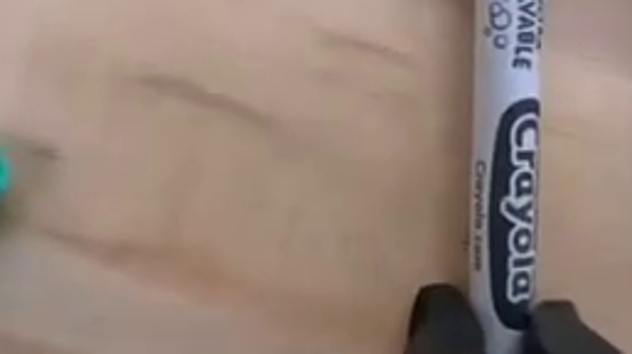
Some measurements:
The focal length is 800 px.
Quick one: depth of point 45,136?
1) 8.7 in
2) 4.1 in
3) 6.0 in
2)
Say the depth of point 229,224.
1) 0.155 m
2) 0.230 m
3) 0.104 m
3)
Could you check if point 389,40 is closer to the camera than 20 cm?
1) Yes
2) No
1)
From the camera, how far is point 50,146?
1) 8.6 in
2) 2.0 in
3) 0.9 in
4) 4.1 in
4)
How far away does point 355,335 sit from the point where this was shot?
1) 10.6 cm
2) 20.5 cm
1)
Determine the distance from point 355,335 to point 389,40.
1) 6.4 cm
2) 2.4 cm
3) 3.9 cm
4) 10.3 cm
3)
